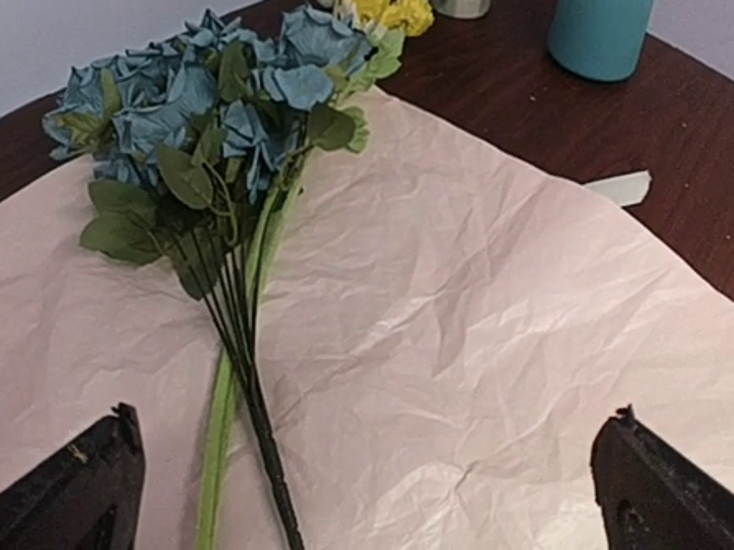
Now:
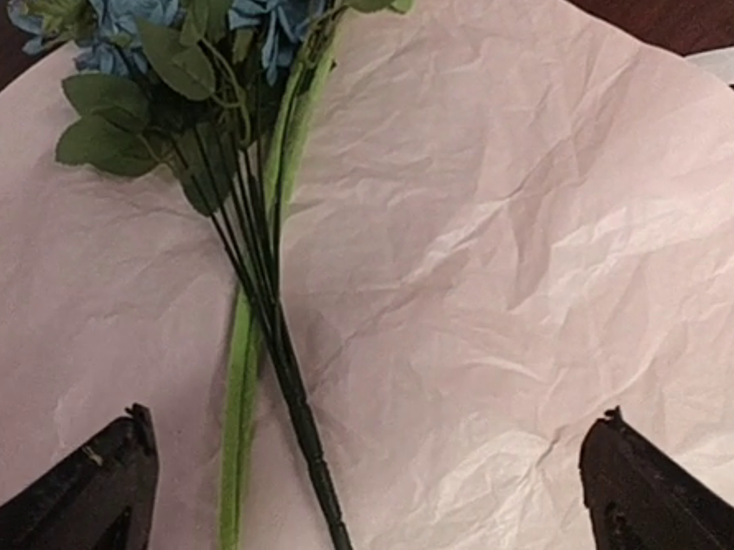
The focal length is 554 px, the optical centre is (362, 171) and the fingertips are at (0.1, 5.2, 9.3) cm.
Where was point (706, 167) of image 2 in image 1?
[596, 268]
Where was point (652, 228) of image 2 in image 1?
[550, 315]
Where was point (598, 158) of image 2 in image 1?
[506, 264]
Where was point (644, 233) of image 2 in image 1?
[543, 319]
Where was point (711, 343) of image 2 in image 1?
[600, 401]
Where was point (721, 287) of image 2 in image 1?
[609, 359]
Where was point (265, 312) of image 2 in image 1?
[243, 368]
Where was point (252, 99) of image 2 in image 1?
[238, 212]
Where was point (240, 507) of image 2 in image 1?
[216, 517]
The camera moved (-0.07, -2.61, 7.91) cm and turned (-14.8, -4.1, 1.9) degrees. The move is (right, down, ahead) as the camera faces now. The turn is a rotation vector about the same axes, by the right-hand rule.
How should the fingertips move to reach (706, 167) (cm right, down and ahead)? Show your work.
Match in image 1: (596, 268)
Lens distortion: too large to triangulate
Depth ≈ 24.3 cm
Right of the camera ≈ 17.4 cm
Down from the camera ≈ -0.2 cm
Offset = (right, down, depth) - fingertips = (17.4, -0.2, 24.3) - (0.1, 5.2, 9.3) = (17.3, -5.4, 15.0) cm
Would the fingertips close on that exact spot? no
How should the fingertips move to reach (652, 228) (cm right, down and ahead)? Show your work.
Match in image 1: (550, 315)
Lens distortion: too large to triangulate
Depth ≈ 23.8 cm
Right of the camera ≈ 13.8 cm
Down from the camera ≈ 2.7 cm
Offset = (right, down, depth) - fingertips = (13.8, 2.7, 23.8) - (0.1, 5.2, 9.3) = (13.7, -2.5, 14.5) cm
Would the fingertips close on that exact spot? no
